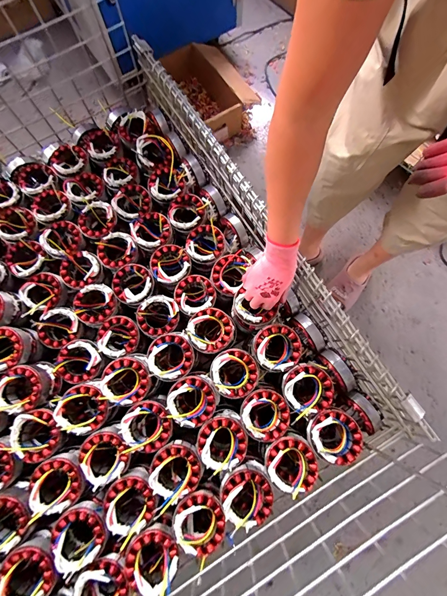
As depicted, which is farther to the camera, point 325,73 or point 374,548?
point 374,548

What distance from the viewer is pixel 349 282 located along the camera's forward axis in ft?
3.010

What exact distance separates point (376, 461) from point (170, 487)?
1.113 ft

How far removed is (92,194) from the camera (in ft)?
2.208

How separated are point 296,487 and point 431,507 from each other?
0.665ft

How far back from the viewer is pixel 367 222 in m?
1.060

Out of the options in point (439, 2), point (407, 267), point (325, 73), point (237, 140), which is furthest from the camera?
point (237, 140)

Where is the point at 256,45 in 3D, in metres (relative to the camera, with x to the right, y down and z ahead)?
(0.141, -1.087, 1.246)

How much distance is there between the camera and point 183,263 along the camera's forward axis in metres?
0.631

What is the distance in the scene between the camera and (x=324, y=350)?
57.4cm

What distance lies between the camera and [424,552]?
275 mm

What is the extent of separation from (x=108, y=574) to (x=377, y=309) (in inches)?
38.42

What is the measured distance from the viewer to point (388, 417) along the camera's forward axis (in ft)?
1.722

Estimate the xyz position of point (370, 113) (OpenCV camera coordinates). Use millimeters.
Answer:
(244, -306, 480)

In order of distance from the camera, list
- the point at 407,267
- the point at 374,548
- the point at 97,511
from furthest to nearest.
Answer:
the point at 407,267 → the point at 97,511 → the point at 374,548

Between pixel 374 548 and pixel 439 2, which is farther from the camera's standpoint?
pixel 439 2

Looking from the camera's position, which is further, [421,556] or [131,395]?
[131,395]

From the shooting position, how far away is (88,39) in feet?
1.978

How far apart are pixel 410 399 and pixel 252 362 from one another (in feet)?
0.834

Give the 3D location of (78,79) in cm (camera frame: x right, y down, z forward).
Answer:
(-32.4, -48.9, 64.9)

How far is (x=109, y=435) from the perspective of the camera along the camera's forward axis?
508 millimetres

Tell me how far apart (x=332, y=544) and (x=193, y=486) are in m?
0.235

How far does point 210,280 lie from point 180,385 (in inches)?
8.68
